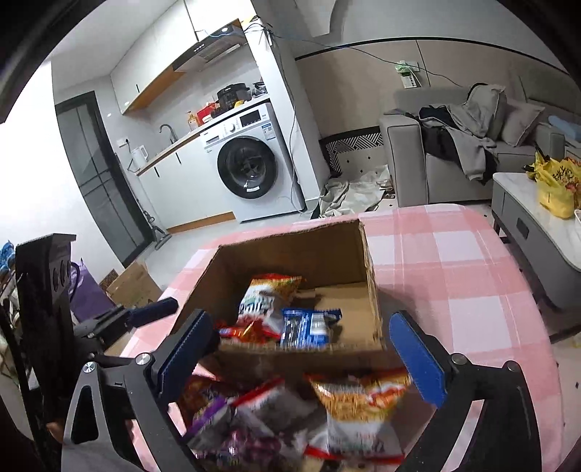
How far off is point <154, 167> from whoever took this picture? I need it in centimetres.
~241.7 centimetres

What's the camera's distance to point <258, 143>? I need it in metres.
~1.836 metres

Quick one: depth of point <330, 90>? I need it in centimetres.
~216.4 centimetres

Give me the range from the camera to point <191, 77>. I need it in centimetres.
~209.7 centimetres

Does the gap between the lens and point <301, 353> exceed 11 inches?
No

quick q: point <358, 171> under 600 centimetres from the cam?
Yes

